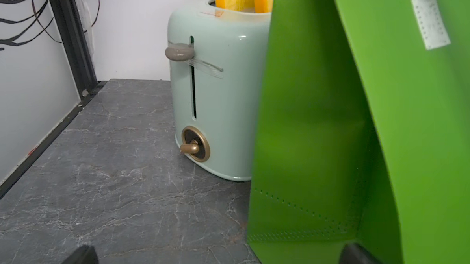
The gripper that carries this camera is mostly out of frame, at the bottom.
What forward advance puts the fingertips level with the bag at (402, 120) (metres)? Reply in plain English. Answer: Looks like 0.025 metres.
How far should you strafe to line up with the bag at (402, 120) (metres)? Reply in plain English. Answer: Maybe 0.071 metres to the right.
